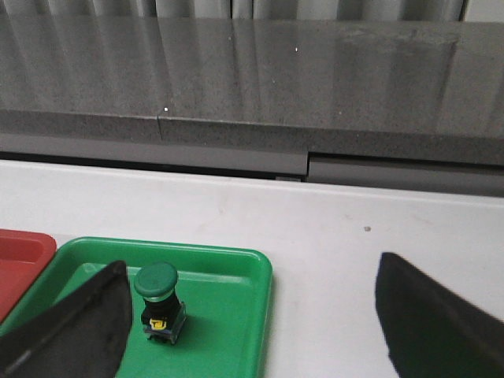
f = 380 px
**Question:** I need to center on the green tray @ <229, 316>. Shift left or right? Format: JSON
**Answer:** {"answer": "left"}

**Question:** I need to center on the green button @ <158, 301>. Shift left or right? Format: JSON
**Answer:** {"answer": "left"}

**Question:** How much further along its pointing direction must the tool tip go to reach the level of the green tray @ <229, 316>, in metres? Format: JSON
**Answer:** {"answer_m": 0.235}

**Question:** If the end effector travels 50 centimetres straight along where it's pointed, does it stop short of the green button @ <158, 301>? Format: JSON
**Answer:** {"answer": false}

